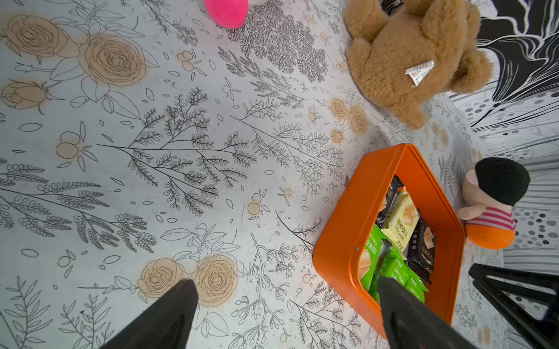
the orange storage box seen at (341, 242) vs the brown teddy seen at (414, 60) farther = brown teddy
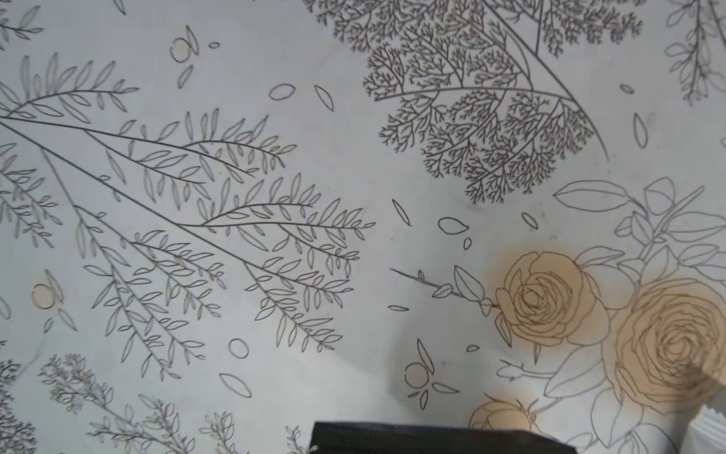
the spot at (254, 398) vs the spot at (630, 67) farther = spot at (254, 398)
